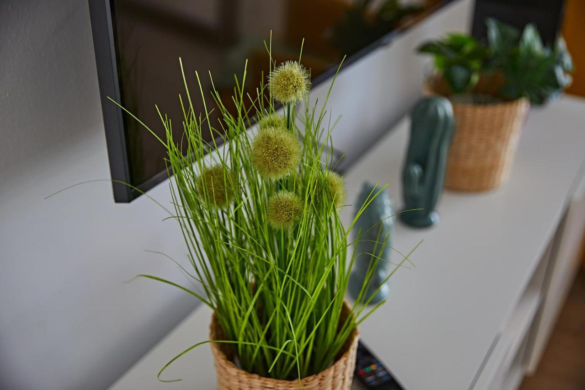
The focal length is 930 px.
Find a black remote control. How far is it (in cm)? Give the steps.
Position in the image: (373, 371)
Endpoints: (357, 353), (390, 389)
Span in the image = √((390 - 357)² + (389 - 353)²) = 49 px
Actual span ≈ 5.7 cm
Depth = focal length × actual span / span in the image = 930 × 5.7 / 49 = 108.2 cm
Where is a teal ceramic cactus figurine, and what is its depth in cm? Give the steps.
Position in the image: (426, 159)
Endpoints: (417, 226), (436, 96)
Span in the image = √((436 - 417)² + (226 - 96)²) = 131 px
Actual span ≈ 18.7 cm
Depth = focal length × actual span / span in the image = 930 × 18.7 / 131 = 132.8 cm
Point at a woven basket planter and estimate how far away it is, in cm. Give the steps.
Position in the image: (482, 139)
Endpoints: (475, 190), (490, 80)
Span in the image = √((490 - 475)² + (190 - 80)²) = 111 px
Actual span ≈ 16.8 cm
Depth = focal length × actual span / span in the image = 930 × 16.8 / 111 = 140.8 cm
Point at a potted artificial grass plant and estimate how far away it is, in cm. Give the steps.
Position in the image: (269, 237)
Endpoints: (241, 80), (295, 387)
Span in the image = √((295 - 241)² + (387 - 80)²) = 312 px
Actual span ≈ 30.1 cm
Depth = focal length × actual span / span in the image = 930 × 30.1 / 312 = 89.7 cm
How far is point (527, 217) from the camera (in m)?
1.372
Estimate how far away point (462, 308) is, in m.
1.189
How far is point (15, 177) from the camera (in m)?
0.936
